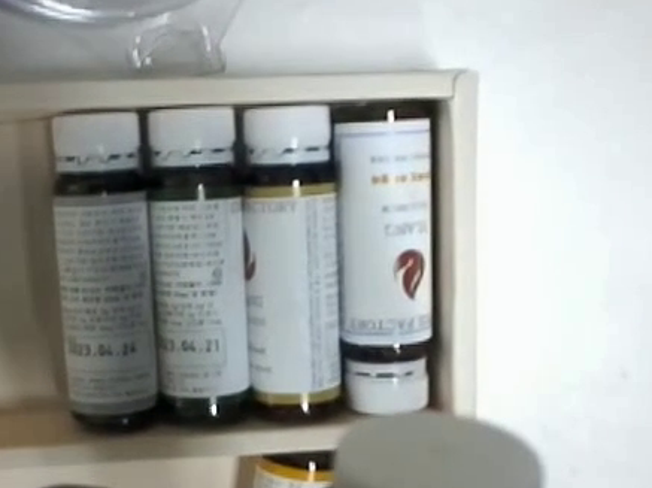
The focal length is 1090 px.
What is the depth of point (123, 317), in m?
0.279
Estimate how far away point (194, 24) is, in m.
0.284
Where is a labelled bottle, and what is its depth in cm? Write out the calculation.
Location: (100, 206)
Opposite edges: (94, 113), (114, 429)
Span in pixels = √((114 - 94)² + (429 - 113)²) = 317 px
Real span ≈ 8.0 cm
Depth = focal length × real span / span in pixels = 1090 × 8.0 / 317 = 27.5 cm
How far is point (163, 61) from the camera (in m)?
0.286
